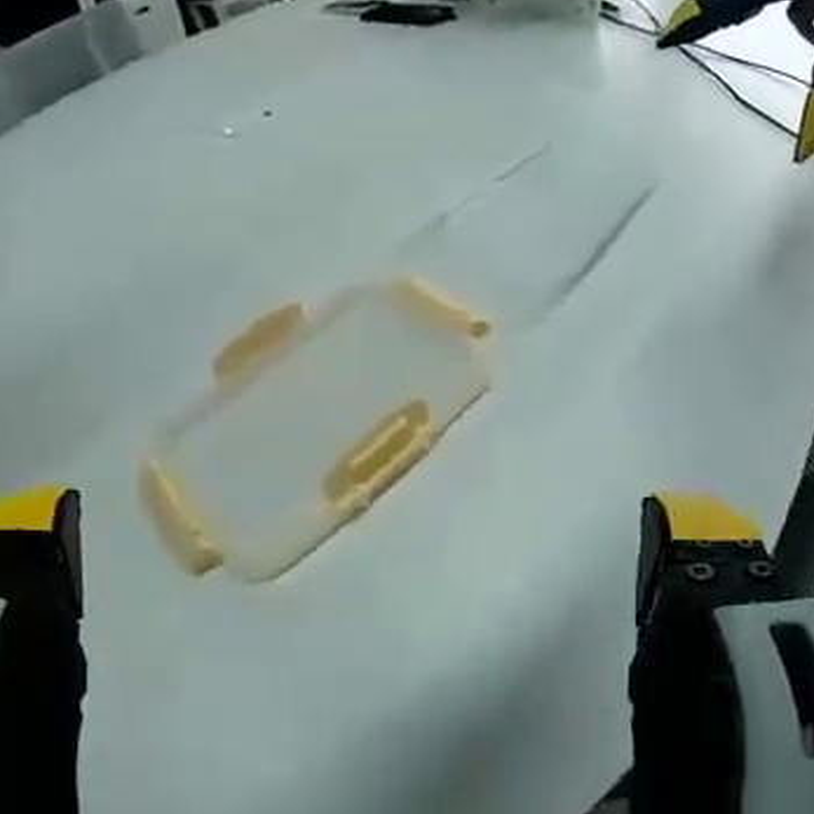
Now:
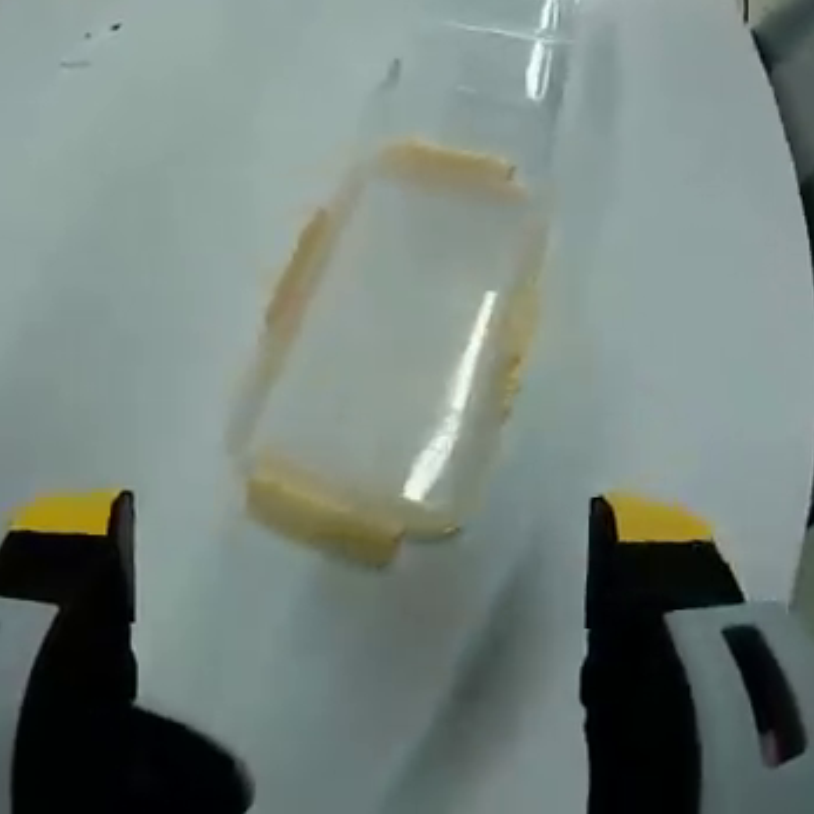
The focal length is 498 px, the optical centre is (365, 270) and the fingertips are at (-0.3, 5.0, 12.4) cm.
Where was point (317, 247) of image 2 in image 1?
[284, 335]
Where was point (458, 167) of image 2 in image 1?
[437, 313]
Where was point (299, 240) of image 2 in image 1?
[258, 322]
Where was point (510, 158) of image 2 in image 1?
[485, 317]
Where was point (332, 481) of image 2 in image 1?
[196, 506]
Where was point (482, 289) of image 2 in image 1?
[394, 413]
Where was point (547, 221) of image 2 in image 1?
[490, 379]
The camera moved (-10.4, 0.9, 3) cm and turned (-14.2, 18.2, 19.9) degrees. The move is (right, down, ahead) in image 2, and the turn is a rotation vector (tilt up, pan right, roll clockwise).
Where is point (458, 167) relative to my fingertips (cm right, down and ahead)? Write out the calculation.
Match in image 1: (437, 313)
Lens distortion: small
Without the rotation = (437, 313) rotated by (14.2, -18.2, -19.9) degrees = (268, 190)
Parallax in x = 268 − 458 = -190 px
Pixels from centre = 268 − 365 = -97 px
Depth = (focal length × move right − pixels from centre × move ahead) / parallax = (498 × (-10.4) − (-97) × 3) / (-190) = (-5179.2 − (-291)) / (-190) = -4888.2 / (-190) = 25.7 cm
Right of the camera ≈ 5.0 cm
Down from the camera ≈ -5.5 cm
From the fingertips = (right, down, depth) − fingertips = (5.0, -5.5, 25.7) − (-0.3, 5.0, 12.4) = (5.3, -10.5, 13.3) cm
Between the fingers? no
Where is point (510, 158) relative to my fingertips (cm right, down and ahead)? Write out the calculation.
Match in image 1: (485, 317)
Lens distortion: small
Without the rotation = (485, 317) rotated by (14.2, -18.2, -19.9) degrees = (315, 179)
Parallax in x = 315 − 510 = -195 px
Pixels from centre = 315 − 365 = -50 px
Depth = (focal length × move right − pixels from centre × move ahead) / parallax = (498 × (-10.4) − (-50) × 3) / (-195) = (-5179.2 − (-150)) / (-195) = -5029.2 / (-195) = 25.8 cm
Right of the camera ≈ 7.9 cm
Down from the camera ≈ -6.1 cm
From the fingertips = (right, down, depth) − fingertips = (7.9, -6.1, 25.8) − (-0.3, 5.0, 12.4) = (8.2, -11.1, 13.4) cm
Between the fingers? no
